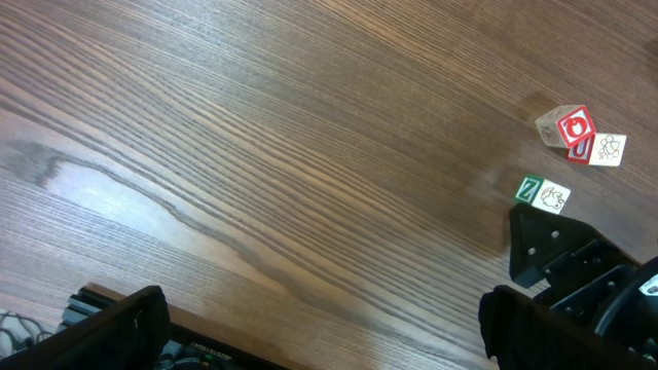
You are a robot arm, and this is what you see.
Q1. Is the red-faced cube located at (565,126) right of the gripper or left of it?
A1. Right

Q2. what depth is the red-faced cube located at (565,126) at
I need it in centimetres.
A2. ~30.1cm

